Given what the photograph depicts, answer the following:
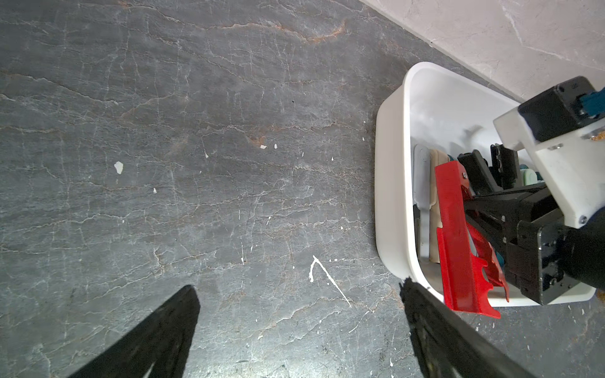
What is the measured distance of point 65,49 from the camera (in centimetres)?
18.8

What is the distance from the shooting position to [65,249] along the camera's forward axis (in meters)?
0.17

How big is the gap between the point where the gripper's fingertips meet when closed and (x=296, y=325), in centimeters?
14.7

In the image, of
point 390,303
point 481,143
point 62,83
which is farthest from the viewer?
point 481,143

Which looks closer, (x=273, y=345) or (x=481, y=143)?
(x=273, y=345)

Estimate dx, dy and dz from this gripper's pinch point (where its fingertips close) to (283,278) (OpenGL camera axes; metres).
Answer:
(-0.020, -0.044, -0.122)

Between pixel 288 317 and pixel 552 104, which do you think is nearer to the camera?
pixel 552 104

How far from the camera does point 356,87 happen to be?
0.985 ft

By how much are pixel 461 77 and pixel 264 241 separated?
1.000 feet

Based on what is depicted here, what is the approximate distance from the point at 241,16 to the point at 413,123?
0.27m

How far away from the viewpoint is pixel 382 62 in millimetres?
329

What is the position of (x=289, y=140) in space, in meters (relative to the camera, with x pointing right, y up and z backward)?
(-0.015, 0.044, -0.248)

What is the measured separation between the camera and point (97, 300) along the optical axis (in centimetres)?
16.6

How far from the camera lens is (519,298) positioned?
0.760 feet

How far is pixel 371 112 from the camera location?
30.1 cm

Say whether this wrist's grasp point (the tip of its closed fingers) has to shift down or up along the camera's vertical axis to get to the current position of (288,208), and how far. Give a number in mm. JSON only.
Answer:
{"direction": "up", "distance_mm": 22}

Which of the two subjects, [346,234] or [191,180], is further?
[346,234]

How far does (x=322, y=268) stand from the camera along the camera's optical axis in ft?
0.77

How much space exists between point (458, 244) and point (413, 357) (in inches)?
5.80

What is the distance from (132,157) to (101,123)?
3.7cm

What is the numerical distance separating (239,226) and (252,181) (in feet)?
0.15

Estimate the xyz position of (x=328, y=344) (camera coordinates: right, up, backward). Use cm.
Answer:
(2.7, -16.0, -22.1)

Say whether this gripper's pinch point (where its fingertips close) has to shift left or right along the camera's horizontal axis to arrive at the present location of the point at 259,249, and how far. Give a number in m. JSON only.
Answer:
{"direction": "left", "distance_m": 0.043}

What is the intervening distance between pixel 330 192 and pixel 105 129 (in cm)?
22.6

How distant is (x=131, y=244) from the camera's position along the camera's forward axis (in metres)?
0.18

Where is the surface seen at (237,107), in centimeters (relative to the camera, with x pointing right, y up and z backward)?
(-7.1, 7.5, -23.3)

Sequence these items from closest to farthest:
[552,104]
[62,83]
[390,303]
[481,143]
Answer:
[552,104], [62,83], [390,303], [481,143]
